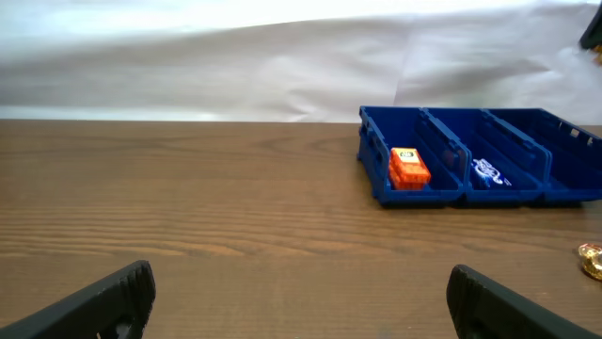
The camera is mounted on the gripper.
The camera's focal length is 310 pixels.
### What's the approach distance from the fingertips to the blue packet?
0.289 meters

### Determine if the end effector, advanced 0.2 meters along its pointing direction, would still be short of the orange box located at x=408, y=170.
Yes

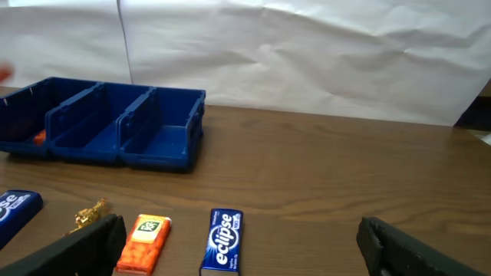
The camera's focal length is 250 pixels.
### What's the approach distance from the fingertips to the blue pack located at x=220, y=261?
0.085 meters

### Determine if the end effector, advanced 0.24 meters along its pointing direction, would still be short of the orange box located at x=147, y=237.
No

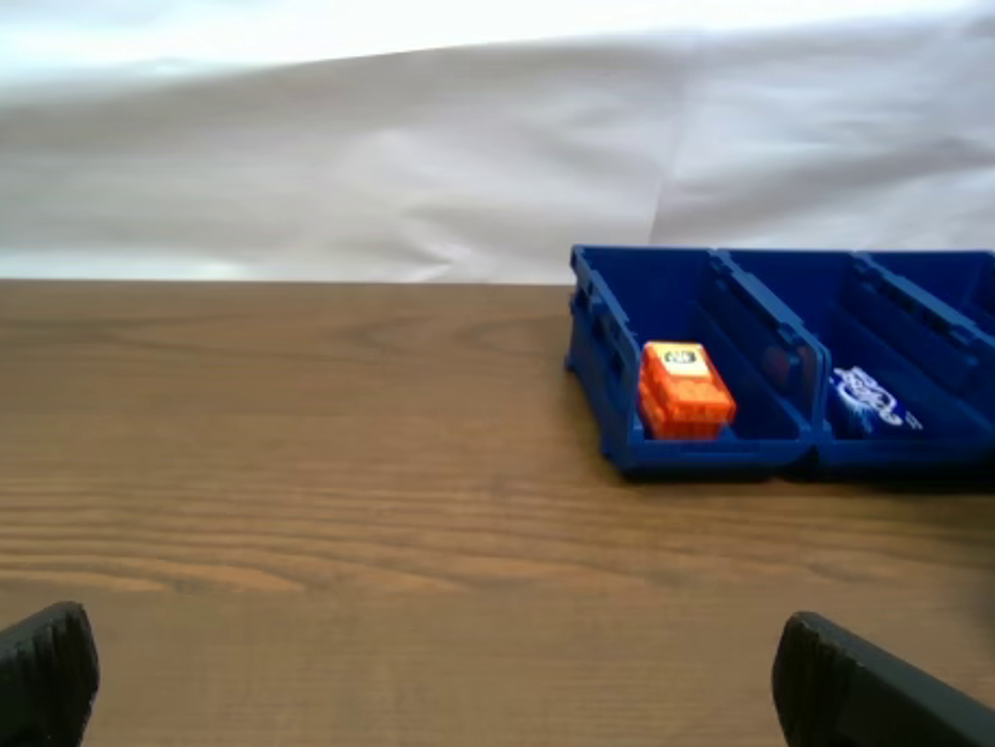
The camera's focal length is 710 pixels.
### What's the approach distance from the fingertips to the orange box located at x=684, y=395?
0.284 meters

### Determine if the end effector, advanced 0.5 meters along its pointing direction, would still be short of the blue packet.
No

